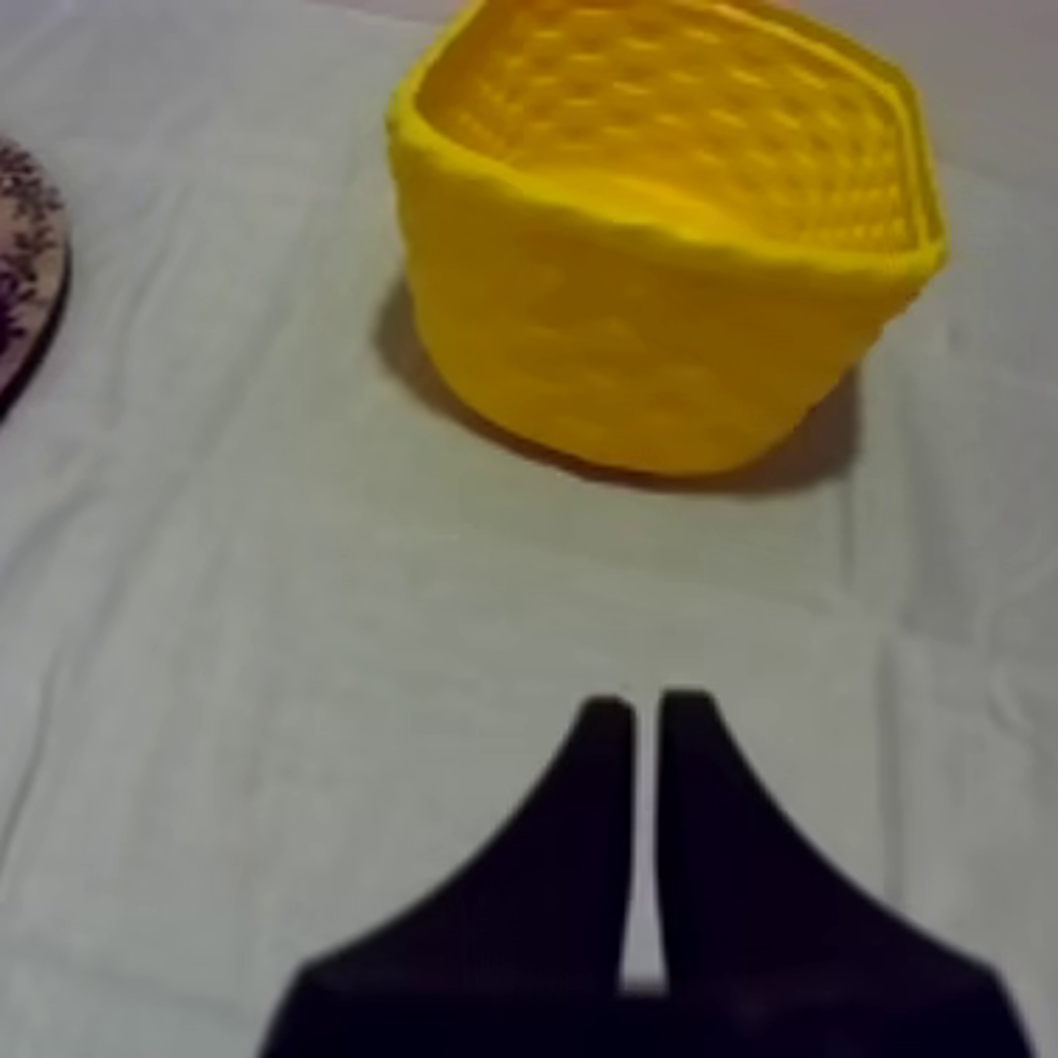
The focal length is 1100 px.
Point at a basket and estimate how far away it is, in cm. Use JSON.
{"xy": [657, 240], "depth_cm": 29.2}
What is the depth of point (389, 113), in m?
0.303
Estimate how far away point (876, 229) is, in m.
0.408
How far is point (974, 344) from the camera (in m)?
0.495
